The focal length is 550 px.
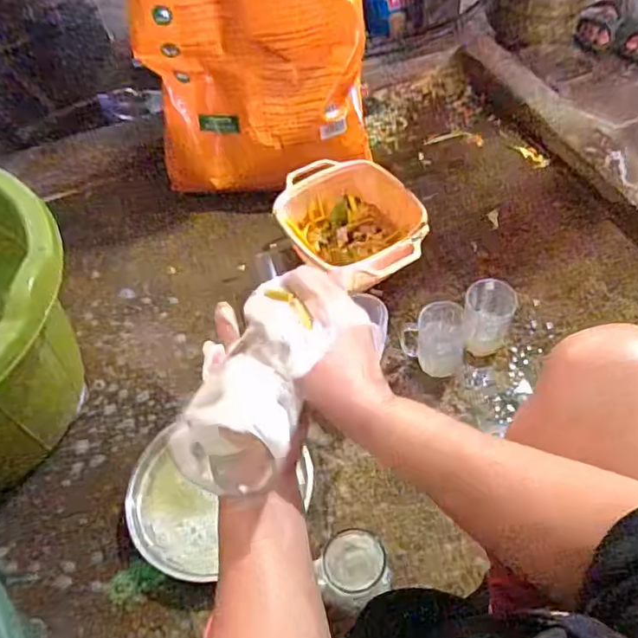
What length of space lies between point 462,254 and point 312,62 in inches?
17.25

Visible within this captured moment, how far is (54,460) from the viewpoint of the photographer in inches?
33.90

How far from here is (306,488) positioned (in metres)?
0.772

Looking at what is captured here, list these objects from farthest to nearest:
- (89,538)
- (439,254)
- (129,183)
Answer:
(129,183), (439,254), (89,538)

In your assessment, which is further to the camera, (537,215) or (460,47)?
(460,47)

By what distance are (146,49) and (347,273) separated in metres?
0.532

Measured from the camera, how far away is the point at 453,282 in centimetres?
102.2

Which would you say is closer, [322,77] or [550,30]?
[322,77]

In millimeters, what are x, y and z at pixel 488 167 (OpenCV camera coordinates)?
(367, -323, 1178)

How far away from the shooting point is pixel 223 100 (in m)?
1.075

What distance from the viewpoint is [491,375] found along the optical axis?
898mm

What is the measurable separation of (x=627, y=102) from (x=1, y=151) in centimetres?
141.8

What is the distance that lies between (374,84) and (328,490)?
3.332 feet

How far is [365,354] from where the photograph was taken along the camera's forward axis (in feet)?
1.331

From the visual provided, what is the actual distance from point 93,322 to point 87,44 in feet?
2.990

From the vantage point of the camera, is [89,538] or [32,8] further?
[32,8]

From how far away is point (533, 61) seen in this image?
145.2 cm

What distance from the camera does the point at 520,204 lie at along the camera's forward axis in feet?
3.582

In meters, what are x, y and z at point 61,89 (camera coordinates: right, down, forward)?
(-0.630, -0.566, 1.517)

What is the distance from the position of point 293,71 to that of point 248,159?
17.8cm

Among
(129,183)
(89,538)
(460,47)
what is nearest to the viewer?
(89,538)

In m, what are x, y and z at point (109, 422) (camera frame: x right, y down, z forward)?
(-0.327, 0.166, 0.914)

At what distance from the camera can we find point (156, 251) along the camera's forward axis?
113.6 centimetres
